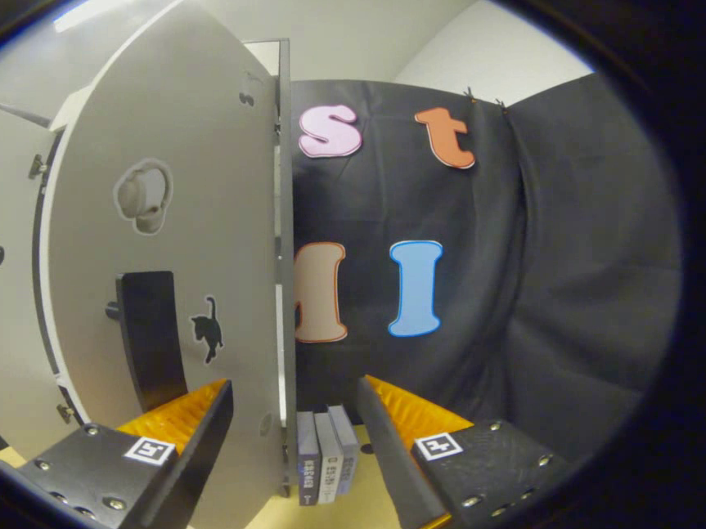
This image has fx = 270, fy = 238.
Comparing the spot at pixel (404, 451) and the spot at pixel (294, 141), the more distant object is the spot at pixel (294, 141).
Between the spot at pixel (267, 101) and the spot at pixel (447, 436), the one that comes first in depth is the spot at pixel (447, 436).
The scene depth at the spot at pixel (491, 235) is 766 mm.
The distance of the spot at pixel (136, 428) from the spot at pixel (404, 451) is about 105 mm.
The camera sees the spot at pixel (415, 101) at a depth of 754 mm.
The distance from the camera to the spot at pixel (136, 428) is 56 mm.
